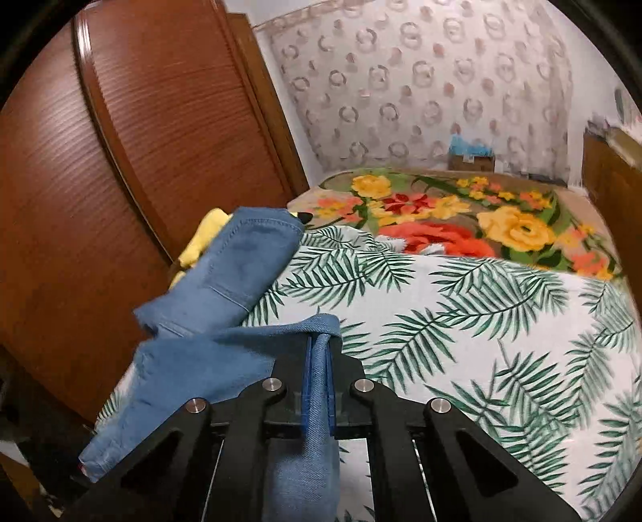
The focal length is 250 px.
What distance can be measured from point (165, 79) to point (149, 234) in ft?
2.063

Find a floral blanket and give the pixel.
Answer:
[482, 225]

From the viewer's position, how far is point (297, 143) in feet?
5.904

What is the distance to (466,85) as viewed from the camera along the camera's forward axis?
1111 millimetres

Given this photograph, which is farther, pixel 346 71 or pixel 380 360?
pixel 346 71

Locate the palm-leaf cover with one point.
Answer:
(482, 341)

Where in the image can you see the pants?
(225, 361)

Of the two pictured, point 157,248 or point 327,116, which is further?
point 327,116

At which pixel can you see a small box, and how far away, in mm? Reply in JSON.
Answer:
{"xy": [472, 161], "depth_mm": 1418}

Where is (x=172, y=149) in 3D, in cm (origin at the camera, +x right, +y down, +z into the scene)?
(-54.0, -46.3, 75.5)

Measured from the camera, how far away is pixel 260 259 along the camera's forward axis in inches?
12.47

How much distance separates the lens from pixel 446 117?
4.329 feet

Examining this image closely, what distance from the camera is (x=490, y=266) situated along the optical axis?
8.77 inches

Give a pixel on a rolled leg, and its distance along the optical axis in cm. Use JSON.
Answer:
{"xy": [249, 261], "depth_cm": 31.5}

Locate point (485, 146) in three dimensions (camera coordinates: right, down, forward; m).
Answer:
(1.169, -0.884, 1.315)

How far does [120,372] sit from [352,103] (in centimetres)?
196.8

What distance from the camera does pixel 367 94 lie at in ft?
4.640

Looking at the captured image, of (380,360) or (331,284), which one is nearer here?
(380,360)

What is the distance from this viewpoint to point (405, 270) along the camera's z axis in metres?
0.258

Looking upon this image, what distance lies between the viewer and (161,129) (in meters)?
0.687

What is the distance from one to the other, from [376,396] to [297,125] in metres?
2.014
